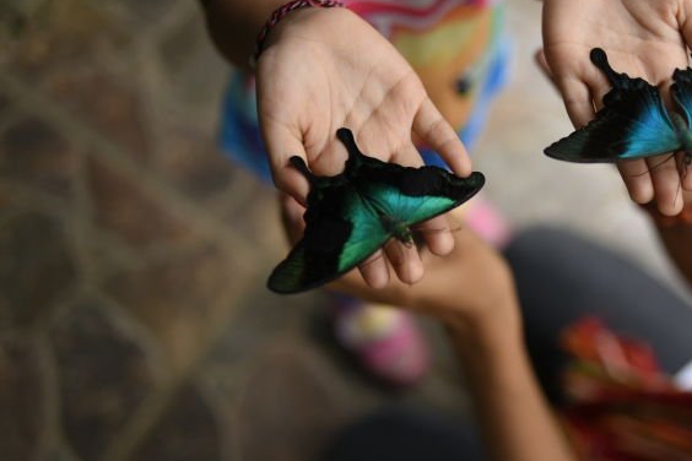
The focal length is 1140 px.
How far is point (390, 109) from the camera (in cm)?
46.4
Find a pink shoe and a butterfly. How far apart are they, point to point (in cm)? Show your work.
Pink shoe: pixel (383, 341), depth ≈ 83.5 cm
Butterfly: pixel (671, 130), depth ≈ 43.7 cm
Offset across the image ≈ 18.8 cm
Depth offset = 83.5 − 43.7 = 39.8 cm
Distance = √(offset across the image² + depth offset²) = √(18.8² + 39.8²) = 44.0 cm
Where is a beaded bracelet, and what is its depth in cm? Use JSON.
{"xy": [284, 12], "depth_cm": 48.1}
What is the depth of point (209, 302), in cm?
86.5
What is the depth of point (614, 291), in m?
0.729
